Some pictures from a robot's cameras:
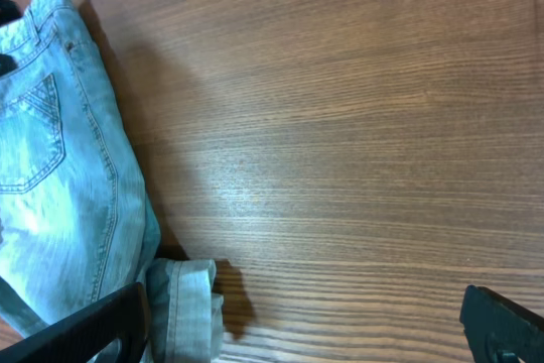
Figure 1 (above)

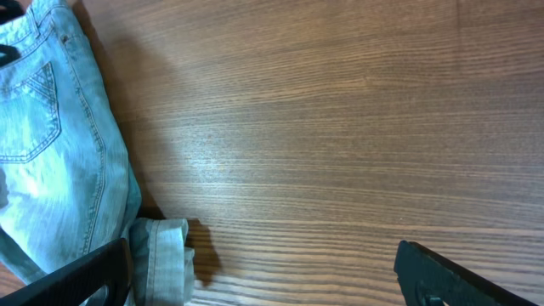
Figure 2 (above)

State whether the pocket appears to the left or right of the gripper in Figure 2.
Left
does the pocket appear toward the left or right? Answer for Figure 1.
Left
